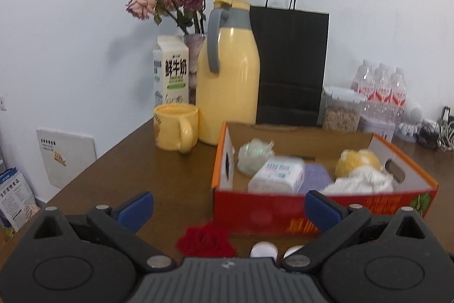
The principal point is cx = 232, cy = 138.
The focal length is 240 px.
What translation vector, in centimeters, points from the camera to the yellow jug? Axes: x right, y down, z forward.
Answer:
(-0.2, -13.9, 45.2)
Taking the camera as the origin, where is the yellow mug? Express it as x, y, z in centimeters along x right, y down, z forward.
Answer:
(-10.4, -2.4, 44.9)
